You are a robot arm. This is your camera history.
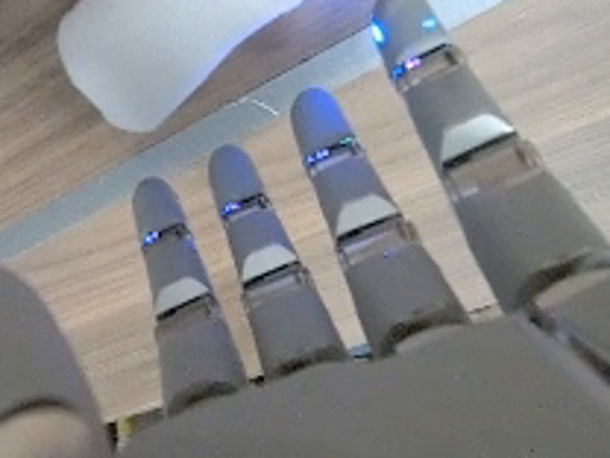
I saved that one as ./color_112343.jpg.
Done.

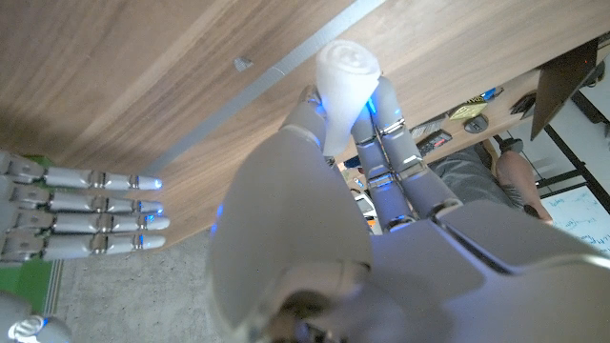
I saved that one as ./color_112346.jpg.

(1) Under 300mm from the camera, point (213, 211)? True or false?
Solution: false
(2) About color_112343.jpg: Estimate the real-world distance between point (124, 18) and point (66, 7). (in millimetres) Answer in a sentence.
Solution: The direct distance between point (124, 18) and point (66, 7) works out to 31mm.
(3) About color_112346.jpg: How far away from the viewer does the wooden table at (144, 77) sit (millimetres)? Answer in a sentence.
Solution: Along the camera's viewing axis, the wooden table at (144, 77) is 211mm out.
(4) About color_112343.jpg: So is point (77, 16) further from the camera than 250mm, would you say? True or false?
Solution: false
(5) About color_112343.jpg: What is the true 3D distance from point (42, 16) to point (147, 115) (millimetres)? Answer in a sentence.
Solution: The distance separating point (42, 16) and point (147, 115) is roughly 39mm.
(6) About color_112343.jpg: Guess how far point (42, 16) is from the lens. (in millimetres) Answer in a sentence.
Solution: Point (42, 16) is at a depth of 156mm.
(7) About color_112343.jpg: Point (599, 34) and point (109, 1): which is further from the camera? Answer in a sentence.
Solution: Between point (109, 1) and point (599, 34), the one that lies farther from the camera is point (599, 34).
